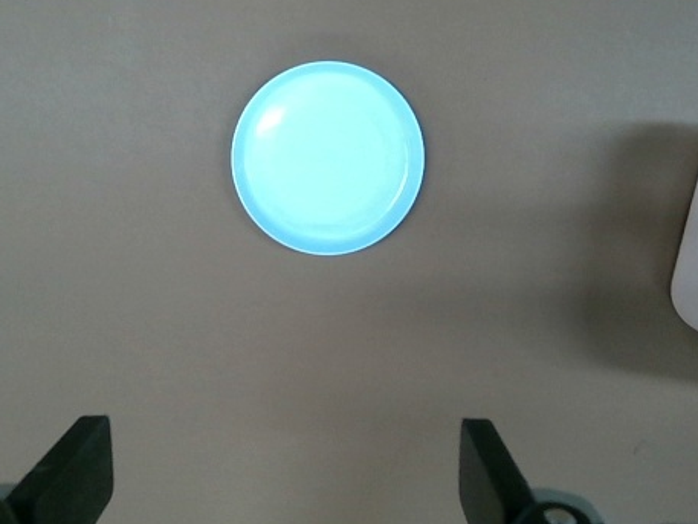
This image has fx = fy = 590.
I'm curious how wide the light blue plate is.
Around 7.3 inches across.

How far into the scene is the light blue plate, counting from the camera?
About 23.1 inches.

